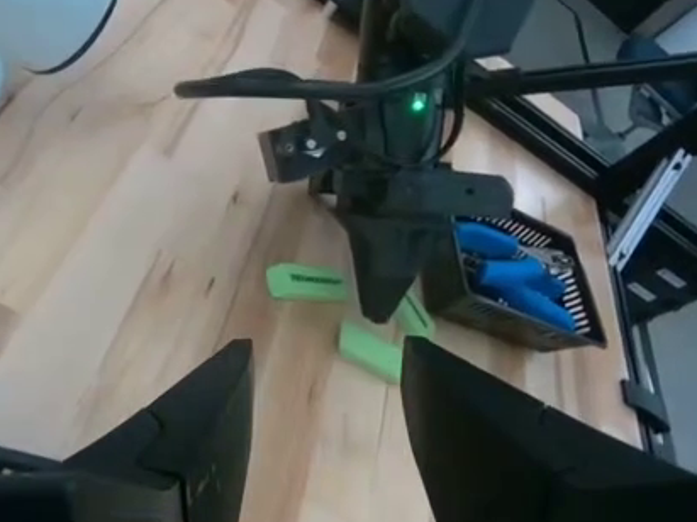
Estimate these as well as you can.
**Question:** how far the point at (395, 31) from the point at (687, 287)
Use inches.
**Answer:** I'd say 27.5 in.

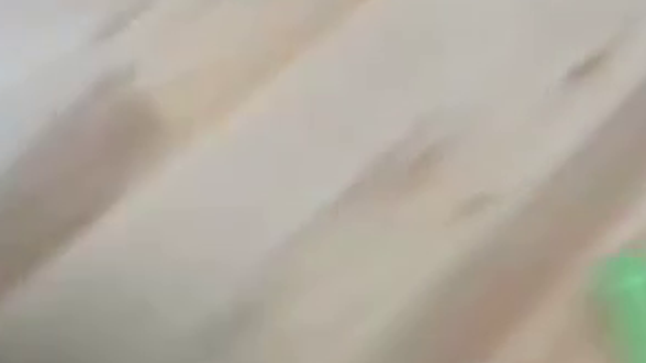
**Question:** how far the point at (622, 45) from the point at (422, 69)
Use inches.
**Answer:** I'd say 3.8 in.

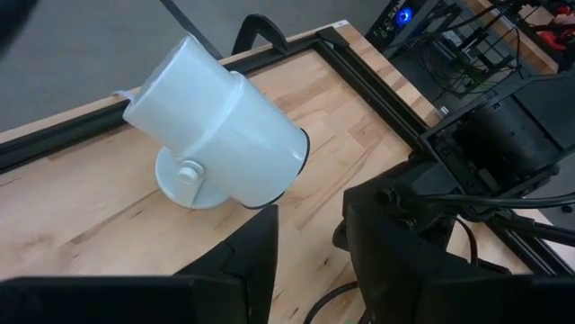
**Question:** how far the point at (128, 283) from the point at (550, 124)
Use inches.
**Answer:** I'd say 11.1 in.

